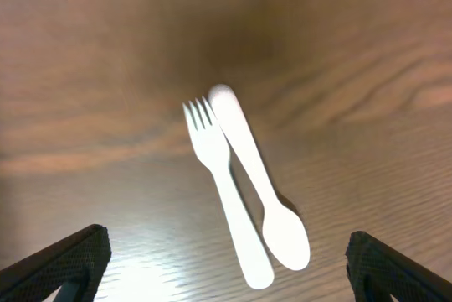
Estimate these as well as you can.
the white utensil near (283,229) forward separation from the jaw tips along the gripper's pointing direction (cm) = 10.7
the white utensil near (283,229) L/R of the gripper = right
